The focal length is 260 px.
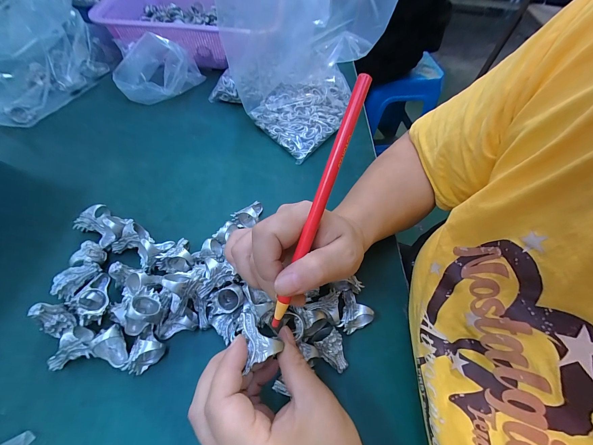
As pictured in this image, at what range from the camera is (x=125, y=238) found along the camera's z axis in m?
0.280

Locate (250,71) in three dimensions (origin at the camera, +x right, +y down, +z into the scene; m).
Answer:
(-0.074, -0.242, 0.419)

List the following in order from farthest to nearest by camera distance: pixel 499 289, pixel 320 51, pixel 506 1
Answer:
pixel 506 1 > pixel 320 51 > pixel 499 289

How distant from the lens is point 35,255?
0.289 metres

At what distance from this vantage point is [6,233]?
0.982 ft

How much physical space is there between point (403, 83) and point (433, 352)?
92.8 centimetres

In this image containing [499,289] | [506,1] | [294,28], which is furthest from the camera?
[506,1]

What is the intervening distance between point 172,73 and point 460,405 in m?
0.512

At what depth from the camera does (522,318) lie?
15.7 centimetres

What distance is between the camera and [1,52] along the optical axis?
381 millimetres

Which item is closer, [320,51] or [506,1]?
[320,51]

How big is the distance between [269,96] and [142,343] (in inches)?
14.47

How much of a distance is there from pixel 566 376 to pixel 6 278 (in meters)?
0.457

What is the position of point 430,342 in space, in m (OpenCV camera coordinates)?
(0.105, 0.094, 0.205)

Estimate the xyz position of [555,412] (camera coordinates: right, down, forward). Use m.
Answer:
(0.132, 0.096, 0.133)

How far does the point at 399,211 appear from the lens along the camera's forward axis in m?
0.268

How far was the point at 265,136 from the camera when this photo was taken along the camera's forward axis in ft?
1.311

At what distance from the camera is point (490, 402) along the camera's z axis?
0.161m

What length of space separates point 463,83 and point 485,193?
5.683 feet

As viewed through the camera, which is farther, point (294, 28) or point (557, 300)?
point (294, 28)

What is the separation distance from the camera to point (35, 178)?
1.138 ft

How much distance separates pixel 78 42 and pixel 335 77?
42.9 centimetres

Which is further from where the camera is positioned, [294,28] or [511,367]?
[294,28]
